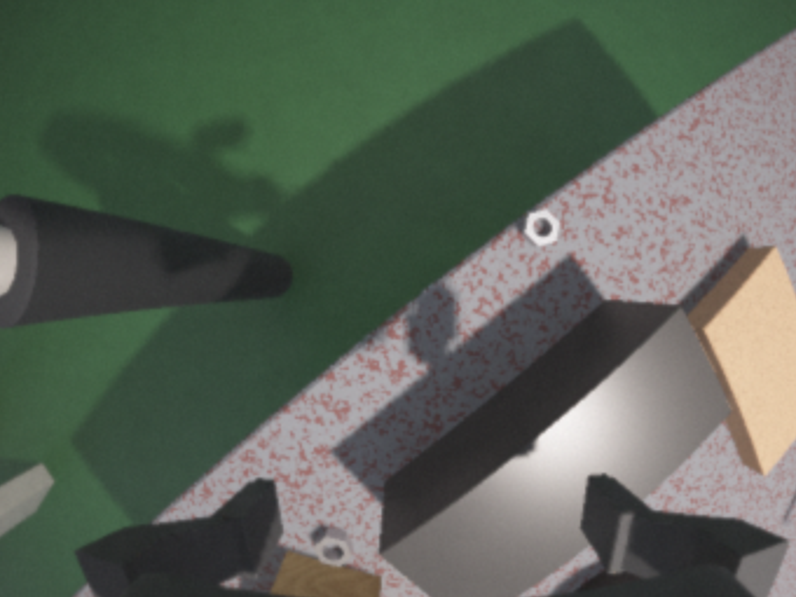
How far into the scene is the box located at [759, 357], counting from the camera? 7.6 in
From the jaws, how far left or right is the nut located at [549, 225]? right 2.3 in
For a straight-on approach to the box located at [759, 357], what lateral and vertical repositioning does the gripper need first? right 7.7 in / up 1.2 in
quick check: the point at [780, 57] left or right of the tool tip right
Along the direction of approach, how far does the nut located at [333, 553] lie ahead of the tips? 3.7 in
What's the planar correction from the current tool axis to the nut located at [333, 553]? left 2.2 in / down 3.4 in
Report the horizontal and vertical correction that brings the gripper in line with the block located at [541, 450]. right 1.6 in / up 0.2 in
